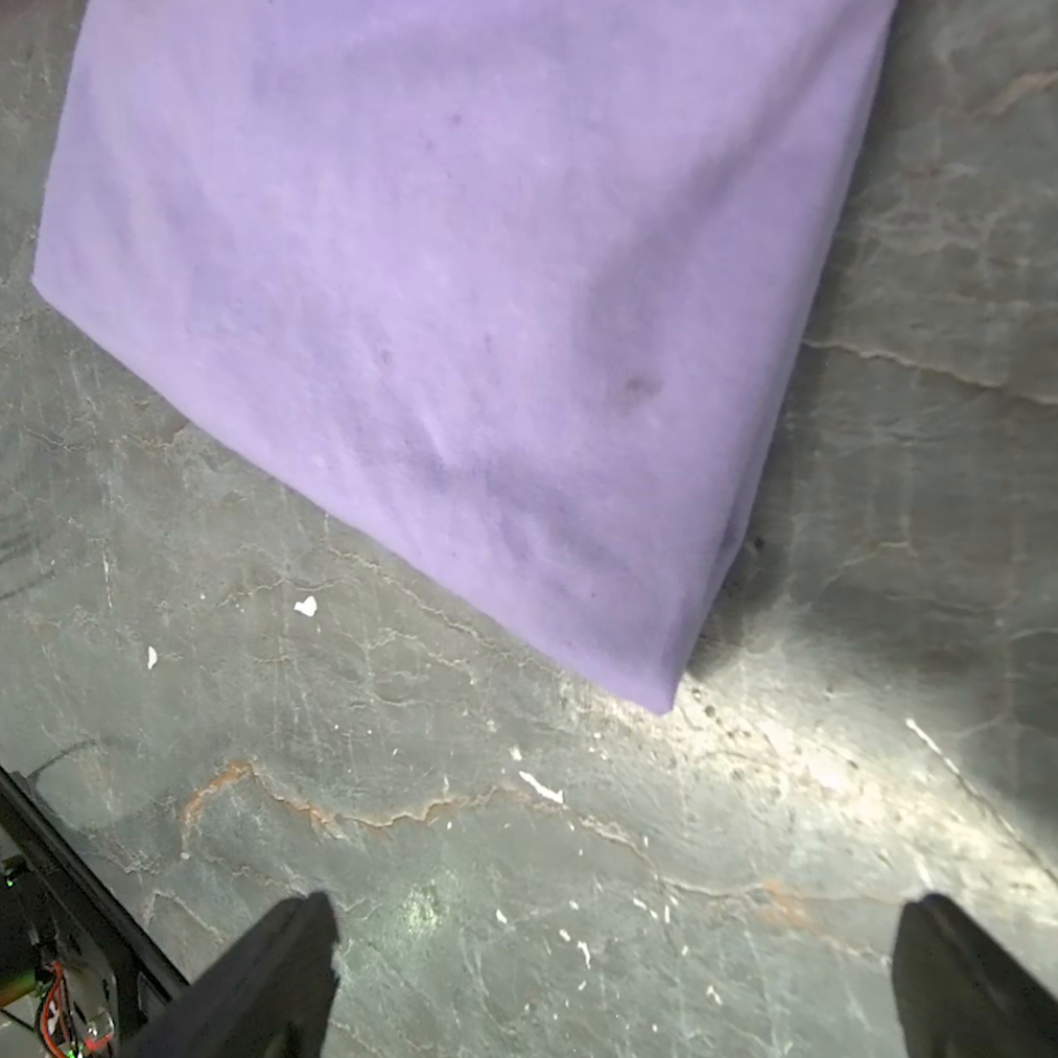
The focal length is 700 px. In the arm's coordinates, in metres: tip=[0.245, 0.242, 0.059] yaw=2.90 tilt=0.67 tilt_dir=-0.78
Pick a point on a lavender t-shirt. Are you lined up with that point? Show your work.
Lavender t-shirt: pixel (460, 234)
Spot straight below the gripper: (767, 779)
Offset right in the picture ≈ -0.048 m
Offset up in the picture ≈ 0.094 m
Picture right, in the arm's axes = (cos(yaw), sin(yaw)) = (cos(2.90), sin(2.90)) = (-0.971, 0.239)
Picture up, in the arm's axes = (-sin(yaw), cos(yaw)) = (-0.239, -0.971)
Move = offset right · picture right + offset up · picture up = -0.048 · (-0.971, 0.239) + 0.094 · (-0.239, -0.971) = (0.024, -0.103) m
Goal = tip + move = (0.245, 0.242) + (0.024, -0.103) = (0.269, 0.139) m
Distance to move = √(0.024² + (-0.103)²) = 0.106 m
Lined up (within 0.02 m)? 0.106 ≥ 0.02, so no
